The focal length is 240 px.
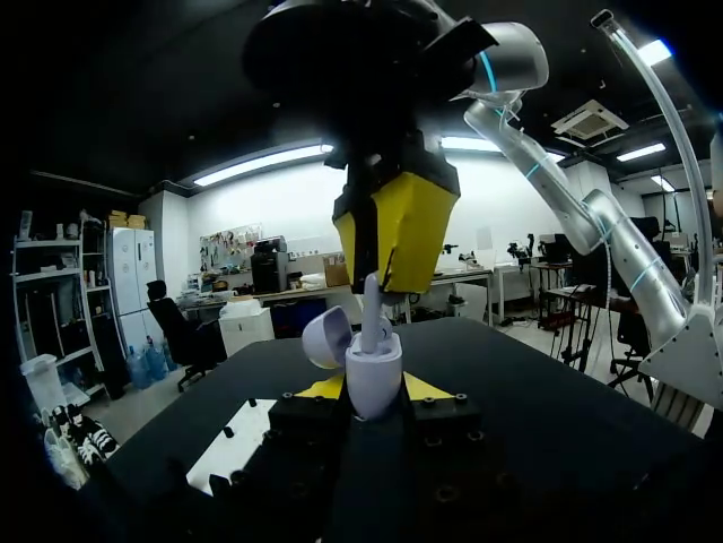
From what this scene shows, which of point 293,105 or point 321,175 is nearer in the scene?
point 293,105

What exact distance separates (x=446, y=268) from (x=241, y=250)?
277.1cm

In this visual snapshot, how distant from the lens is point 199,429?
22.2 centimetres

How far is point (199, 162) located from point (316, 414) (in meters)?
3.979

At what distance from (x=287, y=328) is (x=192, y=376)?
1.296 metres

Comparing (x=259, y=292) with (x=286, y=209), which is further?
(x=286, y=209)

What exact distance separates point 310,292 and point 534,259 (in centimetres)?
275.4

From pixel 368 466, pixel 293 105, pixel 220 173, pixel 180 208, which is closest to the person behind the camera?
pixel 368 466

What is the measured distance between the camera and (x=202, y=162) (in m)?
2.445

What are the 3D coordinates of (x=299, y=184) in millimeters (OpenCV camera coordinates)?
(-1094, -1401, 3018)

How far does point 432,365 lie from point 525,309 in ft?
11.413

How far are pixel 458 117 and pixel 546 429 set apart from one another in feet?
11.799

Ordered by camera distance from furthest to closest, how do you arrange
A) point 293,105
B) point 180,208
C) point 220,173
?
point 180,208
point 220,173
point 293,105

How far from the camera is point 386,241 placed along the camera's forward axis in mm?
77

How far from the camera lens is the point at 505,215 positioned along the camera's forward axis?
313.0cm

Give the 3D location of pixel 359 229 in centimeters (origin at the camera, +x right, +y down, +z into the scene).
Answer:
(-0.8, -2.3, 9.8)

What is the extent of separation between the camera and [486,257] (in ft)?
8.366

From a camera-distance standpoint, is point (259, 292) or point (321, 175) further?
point (321, 175)

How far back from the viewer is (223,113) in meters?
2.001

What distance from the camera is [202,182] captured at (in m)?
2.494

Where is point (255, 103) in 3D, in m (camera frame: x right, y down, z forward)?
(-1.541, -2.289, 2.061)

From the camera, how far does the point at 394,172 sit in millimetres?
68

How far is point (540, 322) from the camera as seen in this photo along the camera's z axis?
2363mm
